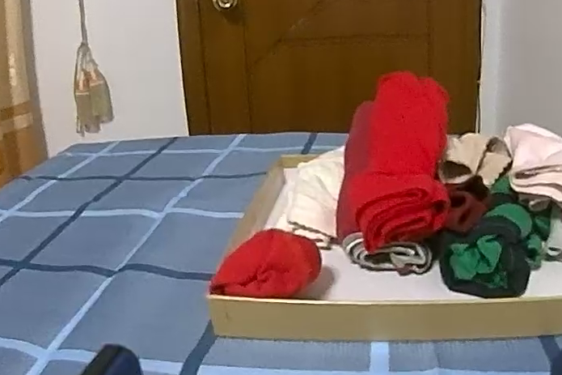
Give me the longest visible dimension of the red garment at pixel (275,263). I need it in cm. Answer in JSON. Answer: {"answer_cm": 6}
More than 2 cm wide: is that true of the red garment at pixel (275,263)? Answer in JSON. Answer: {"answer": true}
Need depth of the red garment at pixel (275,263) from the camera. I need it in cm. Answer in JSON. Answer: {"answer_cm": 27}
